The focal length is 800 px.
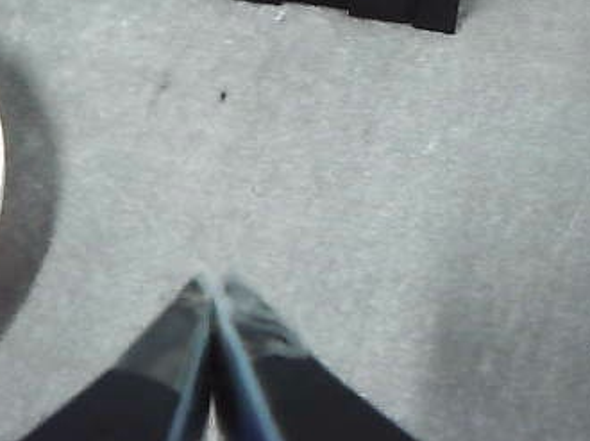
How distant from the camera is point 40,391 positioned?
0.26 m

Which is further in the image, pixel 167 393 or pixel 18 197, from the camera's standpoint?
pixel 18 197

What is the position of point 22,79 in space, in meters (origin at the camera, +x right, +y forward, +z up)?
(-0.110, 0.314, 0.057)

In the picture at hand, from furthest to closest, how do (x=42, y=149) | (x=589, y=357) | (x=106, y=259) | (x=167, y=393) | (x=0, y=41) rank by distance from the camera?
1. (x=0, y=41)
2. (x=42, y=149)
3. (x=106, y=259)
4. (x=589, y=357)
5. (x=167, y=393)

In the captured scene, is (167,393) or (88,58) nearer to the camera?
(167,393)

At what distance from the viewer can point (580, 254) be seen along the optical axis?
26.5cm

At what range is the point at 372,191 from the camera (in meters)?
0.28

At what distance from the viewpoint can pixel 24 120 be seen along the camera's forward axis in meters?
0.30

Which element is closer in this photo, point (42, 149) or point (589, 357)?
point (589, 357)

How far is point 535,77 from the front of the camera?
0.972ft

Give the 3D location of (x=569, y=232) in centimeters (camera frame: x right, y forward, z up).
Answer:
(8.6, 26.8, -0.3)

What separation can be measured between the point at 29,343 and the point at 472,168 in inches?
6.29

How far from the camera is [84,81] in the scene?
12.24 inches

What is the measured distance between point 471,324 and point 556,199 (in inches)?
2.08

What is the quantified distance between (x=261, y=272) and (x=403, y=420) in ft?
0.21

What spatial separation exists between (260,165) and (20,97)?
4.06 inches

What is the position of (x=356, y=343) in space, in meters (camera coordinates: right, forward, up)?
(0.019, 0.257, -0.038)

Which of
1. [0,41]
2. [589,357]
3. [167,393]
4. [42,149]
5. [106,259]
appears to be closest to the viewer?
[167,393]

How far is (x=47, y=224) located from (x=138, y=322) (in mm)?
52

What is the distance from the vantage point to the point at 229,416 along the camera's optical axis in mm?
110

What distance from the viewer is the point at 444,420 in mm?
245

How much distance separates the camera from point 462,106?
11.54 inches

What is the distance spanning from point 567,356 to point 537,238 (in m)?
0.04
